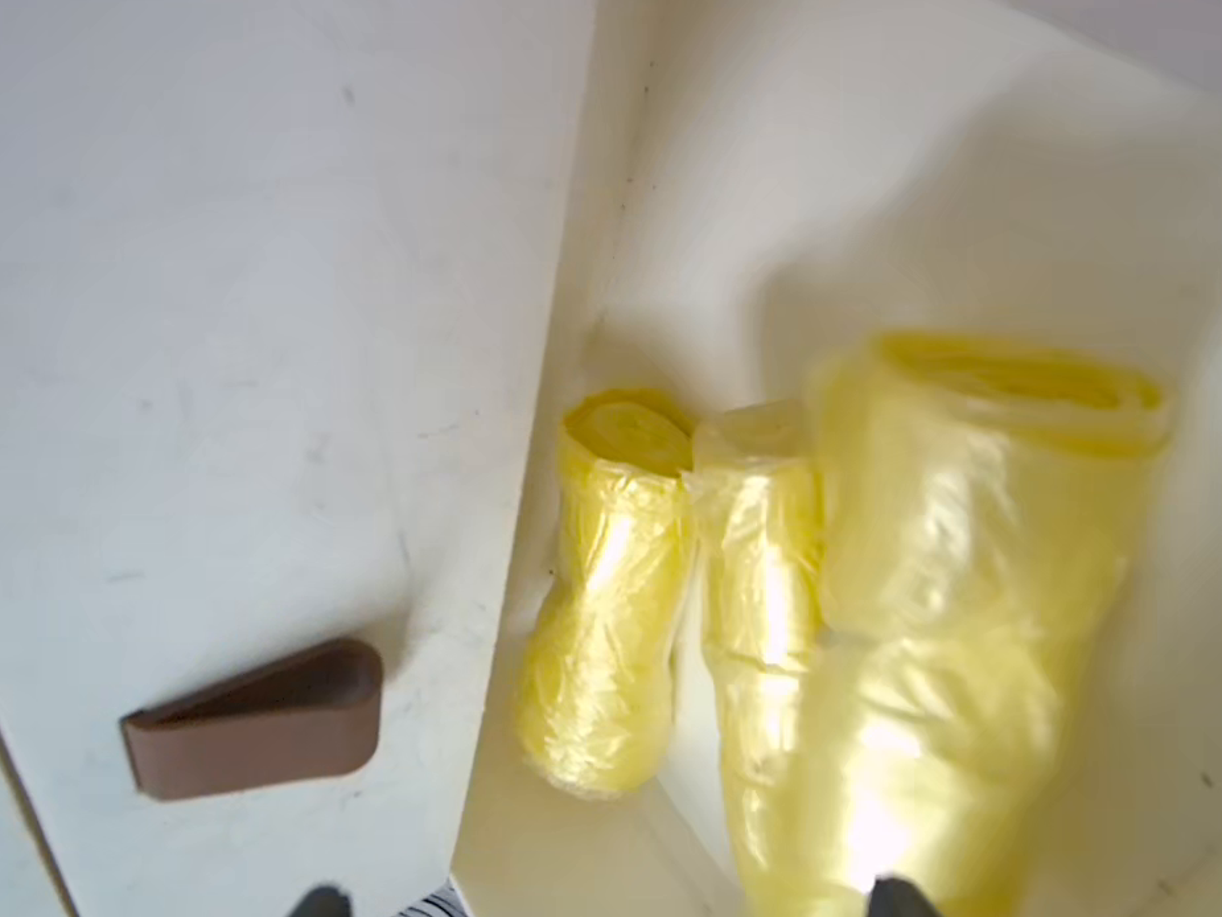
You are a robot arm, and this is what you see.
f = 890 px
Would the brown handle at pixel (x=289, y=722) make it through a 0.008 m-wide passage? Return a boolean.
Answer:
False
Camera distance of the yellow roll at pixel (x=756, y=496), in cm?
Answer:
14.8 cm.
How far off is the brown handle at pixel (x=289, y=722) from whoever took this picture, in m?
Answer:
0.138 m.
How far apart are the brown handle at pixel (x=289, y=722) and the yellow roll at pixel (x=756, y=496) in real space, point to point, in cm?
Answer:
8.1 cm.
